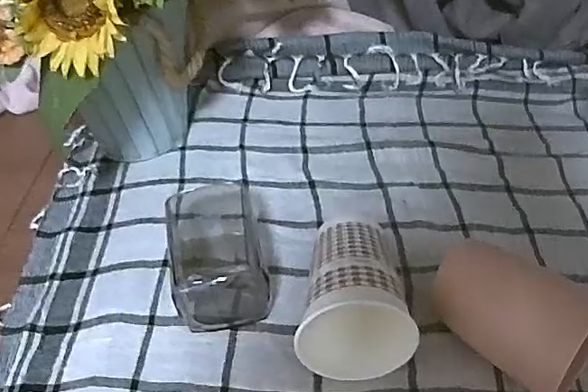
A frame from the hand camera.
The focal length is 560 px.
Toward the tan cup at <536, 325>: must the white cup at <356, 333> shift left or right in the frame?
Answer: Right.
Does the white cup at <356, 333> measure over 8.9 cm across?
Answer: No.
